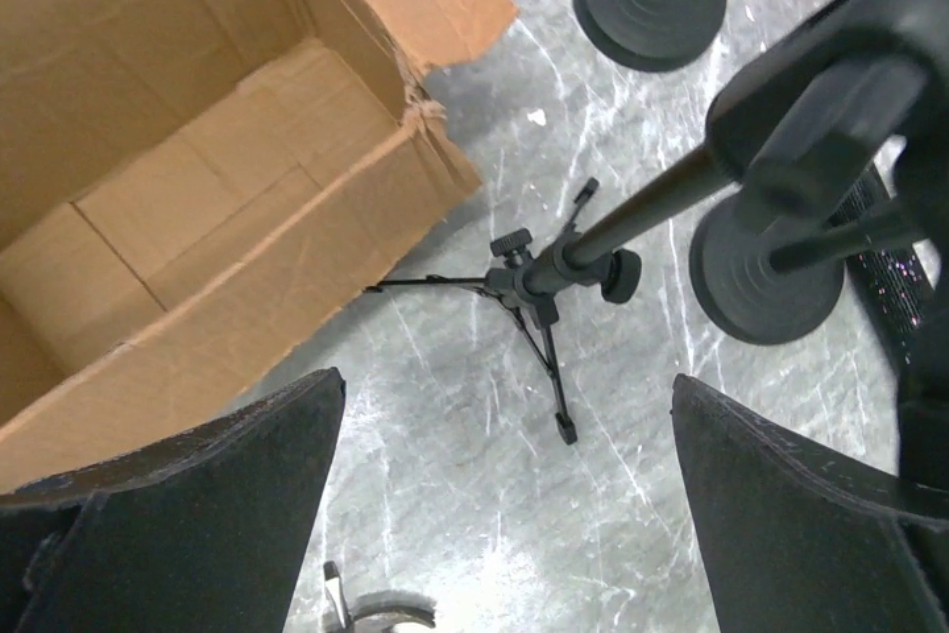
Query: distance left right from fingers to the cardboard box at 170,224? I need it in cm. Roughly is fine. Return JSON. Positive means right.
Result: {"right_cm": -21}
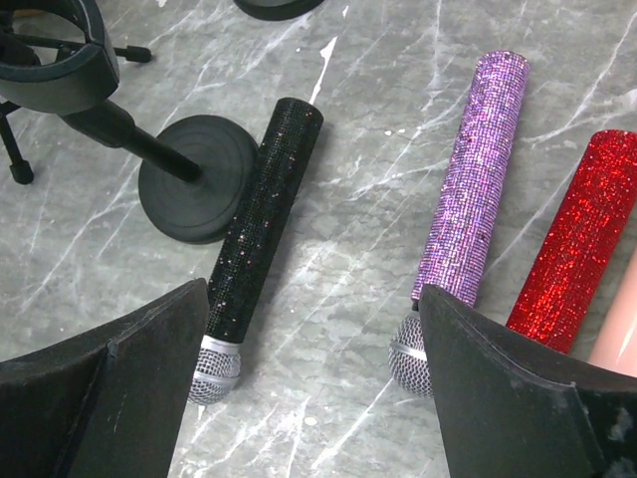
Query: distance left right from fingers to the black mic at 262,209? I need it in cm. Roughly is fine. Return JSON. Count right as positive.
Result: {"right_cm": -4}
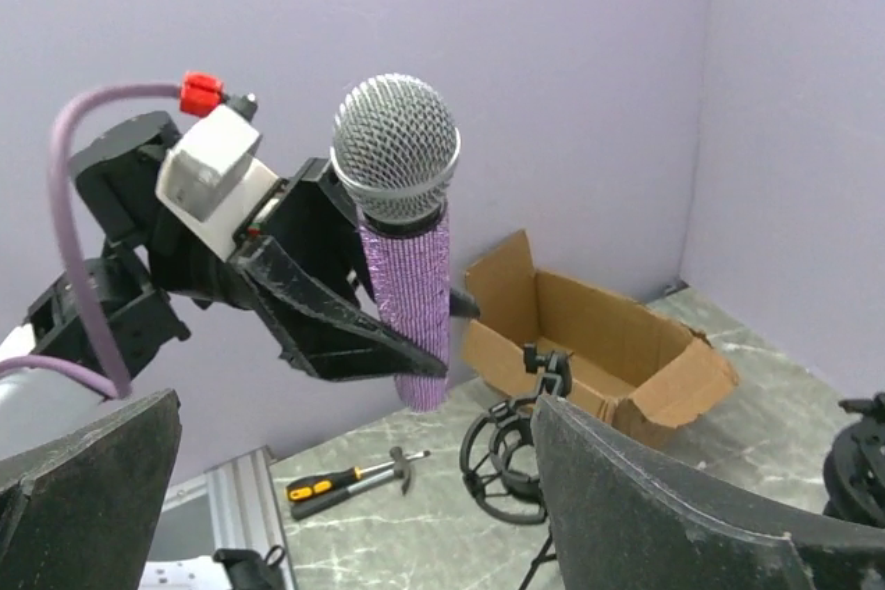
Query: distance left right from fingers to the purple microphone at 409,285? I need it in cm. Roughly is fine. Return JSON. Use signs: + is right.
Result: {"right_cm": 2}
